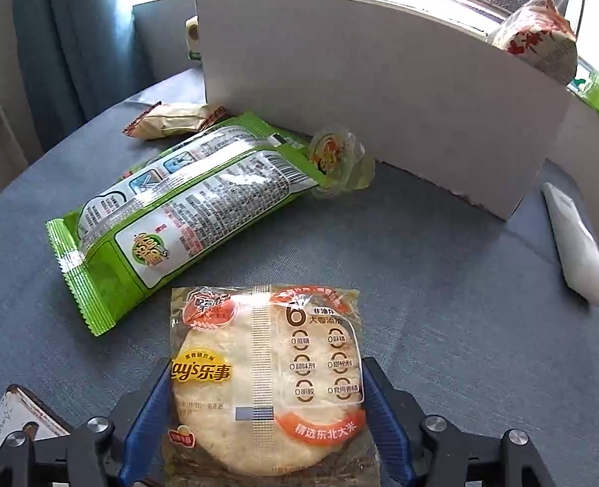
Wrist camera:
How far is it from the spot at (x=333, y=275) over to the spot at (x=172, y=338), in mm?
Roughly 85 millimeters.

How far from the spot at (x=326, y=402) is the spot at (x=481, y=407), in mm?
Roughly 87 millimeters.

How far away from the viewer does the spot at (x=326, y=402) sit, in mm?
Roughly 93 millimeters.

